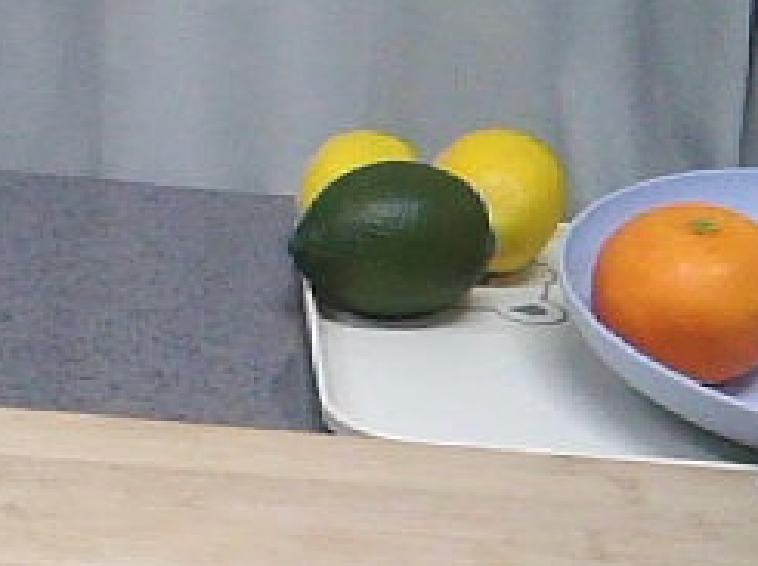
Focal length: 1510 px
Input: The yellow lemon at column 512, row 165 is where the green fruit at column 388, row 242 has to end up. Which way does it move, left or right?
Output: right
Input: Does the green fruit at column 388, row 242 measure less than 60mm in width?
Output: No
